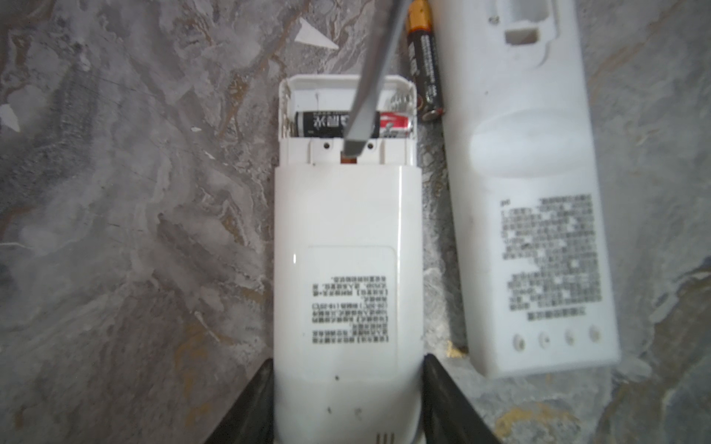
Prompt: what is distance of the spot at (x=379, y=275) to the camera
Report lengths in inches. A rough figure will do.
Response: 3 in.

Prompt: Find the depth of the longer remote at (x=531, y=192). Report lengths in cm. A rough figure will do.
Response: 8 cm.

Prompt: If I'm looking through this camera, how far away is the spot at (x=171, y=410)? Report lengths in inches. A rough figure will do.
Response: 4 in.

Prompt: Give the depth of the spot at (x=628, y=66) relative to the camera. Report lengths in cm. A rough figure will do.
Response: 11 cm.

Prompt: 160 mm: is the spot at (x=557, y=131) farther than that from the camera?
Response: No.

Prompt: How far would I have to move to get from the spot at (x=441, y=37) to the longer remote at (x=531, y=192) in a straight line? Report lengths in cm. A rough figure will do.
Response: 6 cm.

